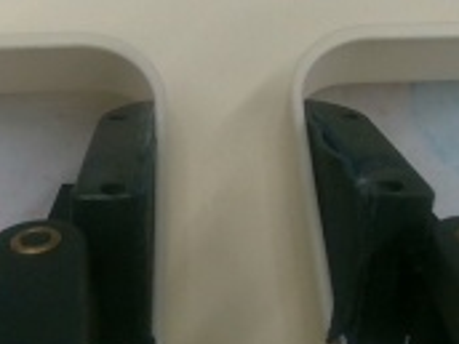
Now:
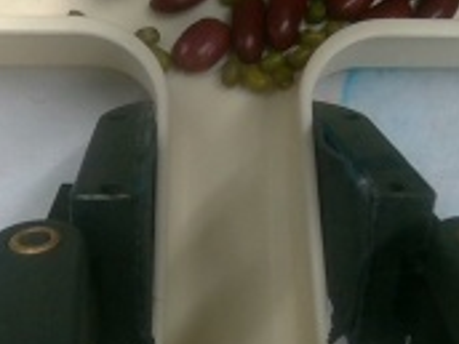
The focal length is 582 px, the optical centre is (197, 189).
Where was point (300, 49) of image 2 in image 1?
moved
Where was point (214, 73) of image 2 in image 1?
moved
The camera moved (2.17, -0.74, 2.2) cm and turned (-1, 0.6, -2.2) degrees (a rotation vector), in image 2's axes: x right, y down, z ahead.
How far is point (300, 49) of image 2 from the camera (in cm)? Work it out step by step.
Match in image 1: it moved, so can't triangulate
Estimated depth ≈ 10.5 cm
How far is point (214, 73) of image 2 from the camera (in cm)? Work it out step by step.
Match in image 1: it moved, so can't triangulate
Estimated depth ≈ 10.8 cm
